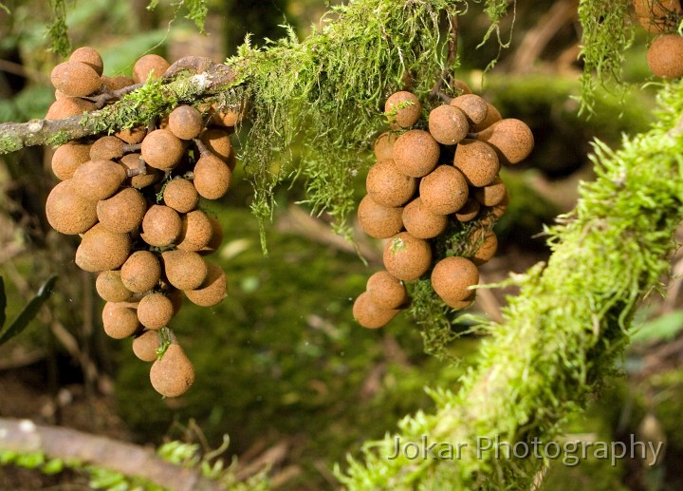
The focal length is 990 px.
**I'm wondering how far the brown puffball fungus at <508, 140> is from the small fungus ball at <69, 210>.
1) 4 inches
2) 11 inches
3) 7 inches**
3

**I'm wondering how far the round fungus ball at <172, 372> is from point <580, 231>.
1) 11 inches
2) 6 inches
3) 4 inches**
2

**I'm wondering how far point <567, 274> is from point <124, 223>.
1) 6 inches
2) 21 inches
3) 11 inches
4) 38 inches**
1

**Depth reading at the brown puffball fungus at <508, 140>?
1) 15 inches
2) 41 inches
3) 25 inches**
1

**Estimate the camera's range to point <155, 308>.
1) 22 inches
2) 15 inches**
2

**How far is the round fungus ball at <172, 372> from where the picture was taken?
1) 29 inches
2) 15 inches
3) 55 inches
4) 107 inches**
2

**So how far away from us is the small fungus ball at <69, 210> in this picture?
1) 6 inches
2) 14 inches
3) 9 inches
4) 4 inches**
2

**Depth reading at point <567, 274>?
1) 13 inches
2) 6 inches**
1

